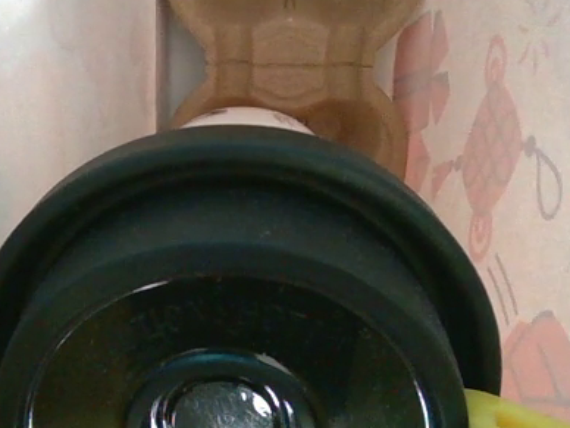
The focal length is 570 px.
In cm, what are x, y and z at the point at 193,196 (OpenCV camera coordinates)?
(-1.4, -0.3, 8.3)

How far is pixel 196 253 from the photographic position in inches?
2.84

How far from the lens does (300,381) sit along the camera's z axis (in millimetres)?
80

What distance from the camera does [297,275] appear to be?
2.91 inches

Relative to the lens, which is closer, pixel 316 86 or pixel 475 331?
pixel 475 331

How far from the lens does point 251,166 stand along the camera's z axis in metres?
0.085

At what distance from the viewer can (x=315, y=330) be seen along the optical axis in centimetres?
7.8

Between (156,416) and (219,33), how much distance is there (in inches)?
8.34

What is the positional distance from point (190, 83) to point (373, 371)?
0.733ft

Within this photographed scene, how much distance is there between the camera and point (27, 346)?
0.247ft

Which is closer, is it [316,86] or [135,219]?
[135,219]

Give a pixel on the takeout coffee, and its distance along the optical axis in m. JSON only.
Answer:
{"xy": [229, 289], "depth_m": 0.076}

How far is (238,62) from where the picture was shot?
0.262m

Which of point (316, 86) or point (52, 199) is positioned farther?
point (316, 86)

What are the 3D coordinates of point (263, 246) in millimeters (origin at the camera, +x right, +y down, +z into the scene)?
(-3, 4, 73)

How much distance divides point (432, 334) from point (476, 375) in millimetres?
27

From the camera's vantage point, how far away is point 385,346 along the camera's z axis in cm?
7.9

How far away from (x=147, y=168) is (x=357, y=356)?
0.040m
